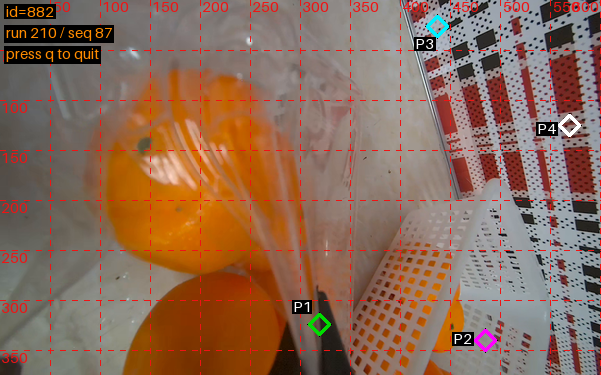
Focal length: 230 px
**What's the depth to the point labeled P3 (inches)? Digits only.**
13.5

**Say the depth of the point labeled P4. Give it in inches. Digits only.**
11.4

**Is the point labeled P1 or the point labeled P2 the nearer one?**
point labeled P1

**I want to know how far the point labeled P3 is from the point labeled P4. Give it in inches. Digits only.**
8.5

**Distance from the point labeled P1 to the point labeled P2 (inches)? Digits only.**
15.5

